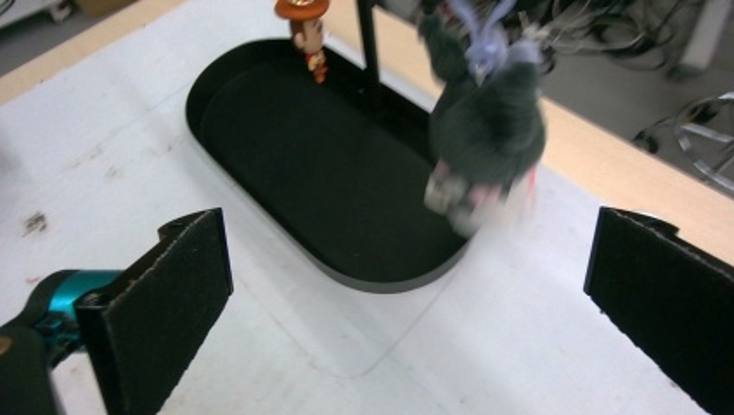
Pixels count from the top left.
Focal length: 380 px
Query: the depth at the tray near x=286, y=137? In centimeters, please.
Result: The camera is 35.1 centimeters from the tray near x=286, y=137.
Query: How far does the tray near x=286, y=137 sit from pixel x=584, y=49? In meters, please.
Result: approx 1.295 meters
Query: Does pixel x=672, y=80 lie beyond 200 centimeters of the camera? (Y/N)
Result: N.
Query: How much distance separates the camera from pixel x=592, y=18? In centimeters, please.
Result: Looks like 130.1 centimeters.
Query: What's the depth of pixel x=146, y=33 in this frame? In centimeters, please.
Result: It's about 44.7 centimeters away.
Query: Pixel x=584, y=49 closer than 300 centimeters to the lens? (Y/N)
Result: Y.
